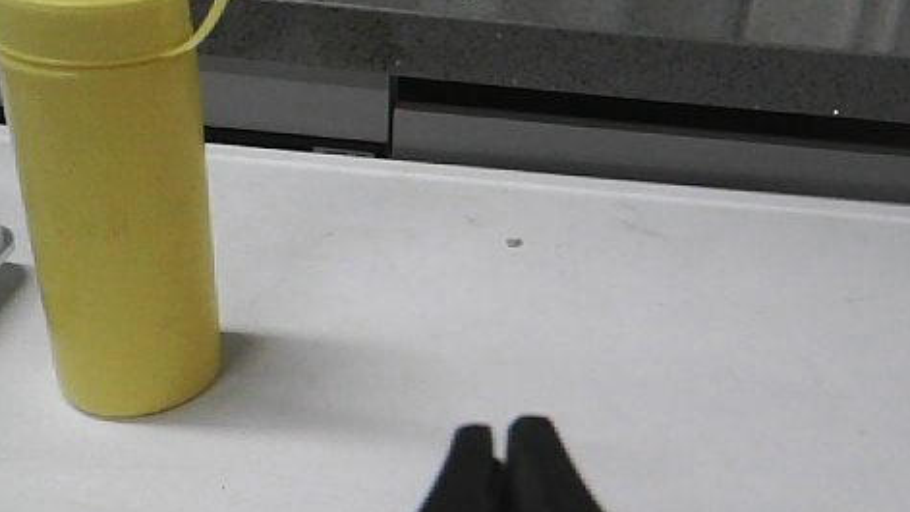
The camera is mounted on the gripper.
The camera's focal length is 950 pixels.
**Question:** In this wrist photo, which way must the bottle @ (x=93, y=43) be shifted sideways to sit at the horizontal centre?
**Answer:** Right

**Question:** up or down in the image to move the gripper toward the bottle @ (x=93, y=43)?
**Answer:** Up

